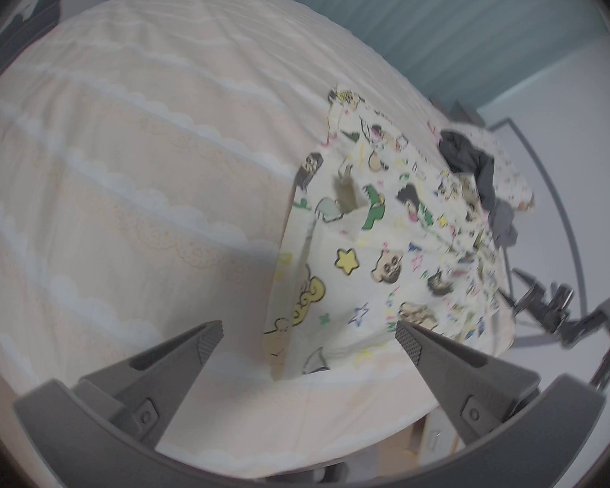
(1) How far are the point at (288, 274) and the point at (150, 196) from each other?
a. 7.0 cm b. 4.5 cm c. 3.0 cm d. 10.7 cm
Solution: d
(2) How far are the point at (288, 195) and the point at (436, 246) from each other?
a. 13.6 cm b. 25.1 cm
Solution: b
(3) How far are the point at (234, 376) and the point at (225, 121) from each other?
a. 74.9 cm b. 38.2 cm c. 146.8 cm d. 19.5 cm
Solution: d
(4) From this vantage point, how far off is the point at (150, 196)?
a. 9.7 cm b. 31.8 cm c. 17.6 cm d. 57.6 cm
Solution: a
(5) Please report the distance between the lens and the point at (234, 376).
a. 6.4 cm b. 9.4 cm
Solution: b
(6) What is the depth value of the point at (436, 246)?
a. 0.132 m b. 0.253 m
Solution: b
